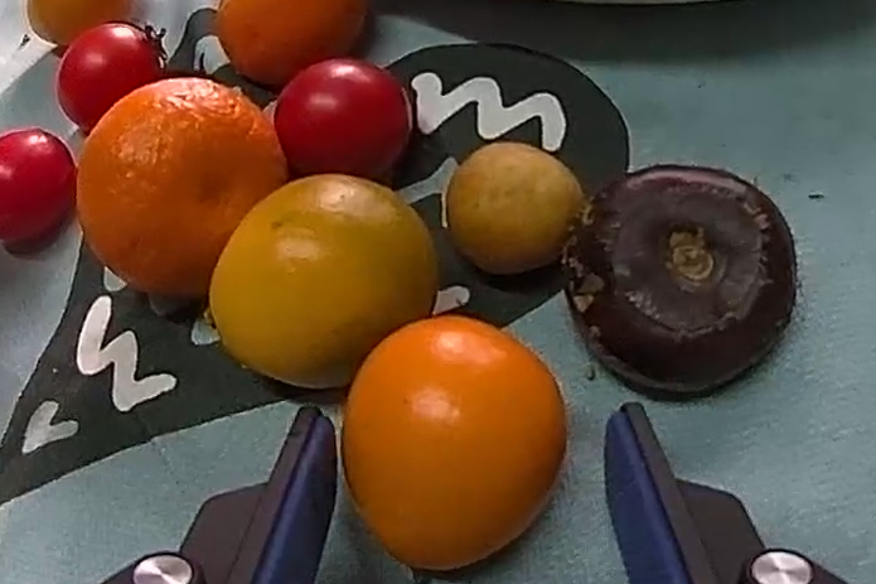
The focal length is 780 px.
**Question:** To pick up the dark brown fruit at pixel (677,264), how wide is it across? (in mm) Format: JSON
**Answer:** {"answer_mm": 42}

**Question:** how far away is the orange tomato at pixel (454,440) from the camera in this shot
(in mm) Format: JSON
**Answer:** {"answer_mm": 108}

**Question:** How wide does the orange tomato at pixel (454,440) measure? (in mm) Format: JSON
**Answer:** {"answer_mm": 35}

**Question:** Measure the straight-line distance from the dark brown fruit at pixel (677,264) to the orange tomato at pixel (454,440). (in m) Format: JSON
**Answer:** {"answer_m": 0.054}

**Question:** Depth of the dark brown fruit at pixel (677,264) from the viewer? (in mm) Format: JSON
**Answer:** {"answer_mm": 136}

